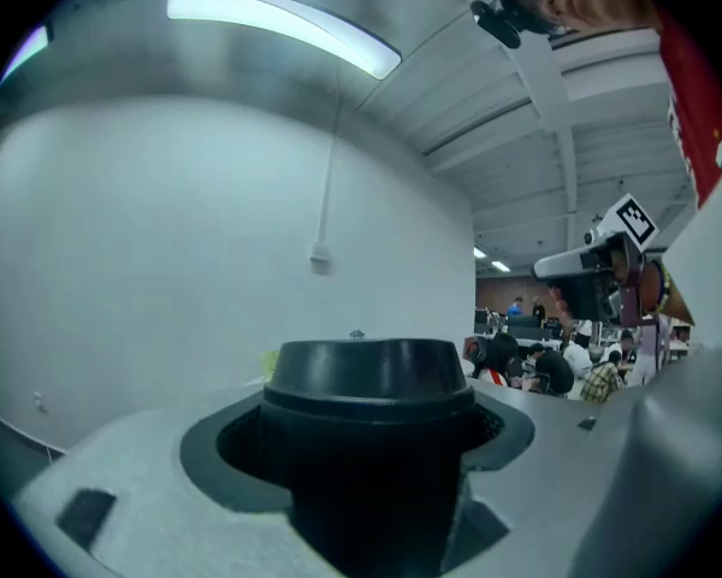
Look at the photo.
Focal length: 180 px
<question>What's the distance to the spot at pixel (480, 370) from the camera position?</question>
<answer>3.7 ft</answer>
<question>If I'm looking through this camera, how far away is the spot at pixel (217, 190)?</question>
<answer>2.2 ft</answer>
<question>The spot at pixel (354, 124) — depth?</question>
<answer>3.7 ft</answer>
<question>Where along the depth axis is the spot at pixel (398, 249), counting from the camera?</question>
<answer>4.3 ft</answer>
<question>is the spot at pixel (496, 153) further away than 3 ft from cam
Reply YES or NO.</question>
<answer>YES</answer>
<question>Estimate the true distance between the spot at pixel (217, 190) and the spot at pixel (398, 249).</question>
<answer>3.9 ft</answer>
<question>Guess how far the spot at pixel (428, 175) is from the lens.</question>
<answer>5.3 ft</answer>
